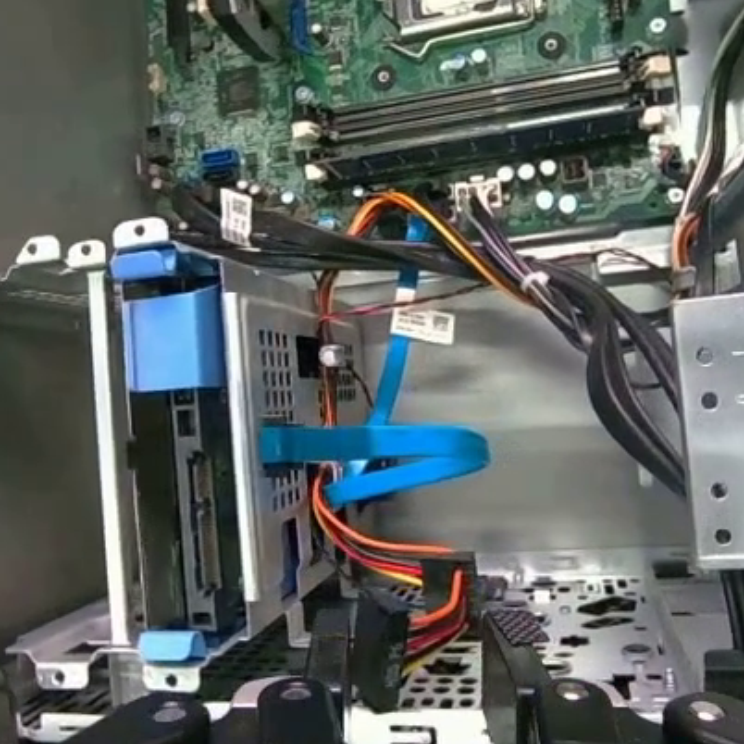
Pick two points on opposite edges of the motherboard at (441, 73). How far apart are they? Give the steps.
Real size ≈ 24.5 cm
Edges: (148, 73), (672, 73)
Size in pixels = 672 - 148 = 524 px
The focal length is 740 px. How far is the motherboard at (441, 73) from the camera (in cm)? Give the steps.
Distance from the camera = focal length × real size / size in pixels = 740 × 24.5 / 524 = 34.6 cm
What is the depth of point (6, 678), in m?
0.204
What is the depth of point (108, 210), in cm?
32.4
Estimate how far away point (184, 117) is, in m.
0.365
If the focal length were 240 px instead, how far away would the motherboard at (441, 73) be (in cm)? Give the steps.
Distance from the camera = focal length × real size / size in pixels = 240 × 24.5 / 524 = 11.2 cm
